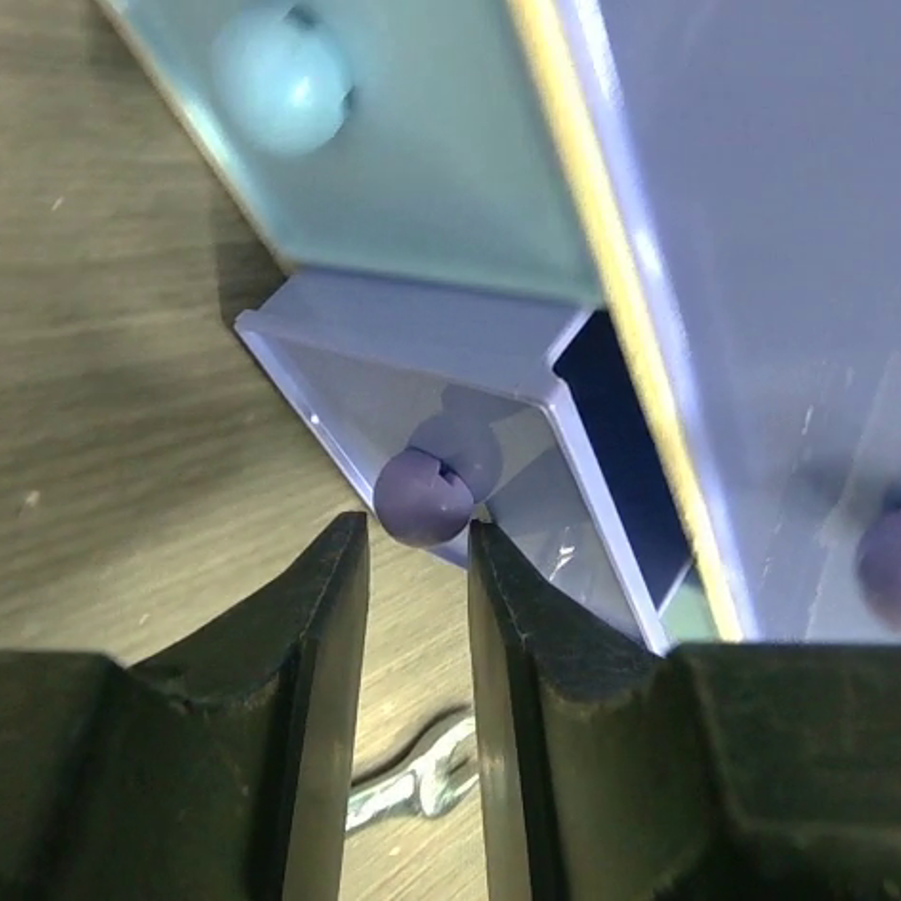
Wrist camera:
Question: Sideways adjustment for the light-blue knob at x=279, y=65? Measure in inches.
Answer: 0.7 inches left

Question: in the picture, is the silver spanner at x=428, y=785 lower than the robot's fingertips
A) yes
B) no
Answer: A

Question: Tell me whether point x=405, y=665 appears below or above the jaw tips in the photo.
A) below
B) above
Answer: A

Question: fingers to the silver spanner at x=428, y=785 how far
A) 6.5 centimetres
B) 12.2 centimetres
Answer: B

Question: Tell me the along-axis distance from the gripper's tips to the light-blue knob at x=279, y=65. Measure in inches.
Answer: 0.6 inches

